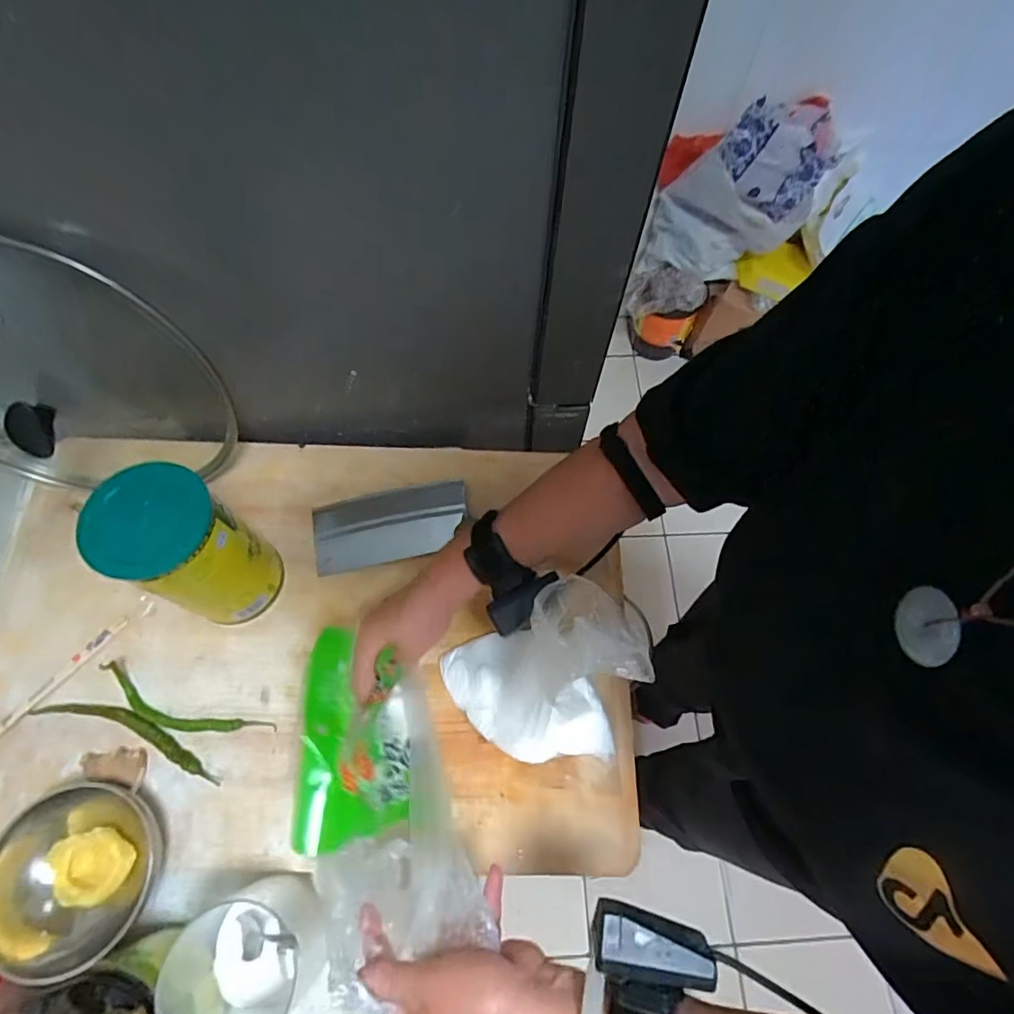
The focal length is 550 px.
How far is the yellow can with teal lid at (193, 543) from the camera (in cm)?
52.5
